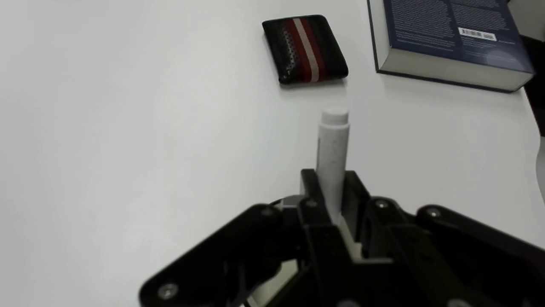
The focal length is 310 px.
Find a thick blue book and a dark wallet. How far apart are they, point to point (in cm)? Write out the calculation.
Thick blue book: at (455, 63), depth ≈ 41.2 cm
Dark wallet: at (303, 51), depth ≈ 39.0 cm
Gap in the image plane ≈ 20.2 cm
Depth gap = 41.2 − 39.0 = 2.2 cm
Straight-line distance = √(gap in the image plane² + depth gap²) = √(20.2² + 2.2²) = 20.3 cm
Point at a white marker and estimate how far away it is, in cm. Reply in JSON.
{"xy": [333, 149], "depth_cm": 15.3}
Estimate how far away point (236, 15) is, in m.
0.439
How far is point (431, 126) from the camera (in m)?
0.403
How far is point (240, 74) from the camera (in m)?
0.391
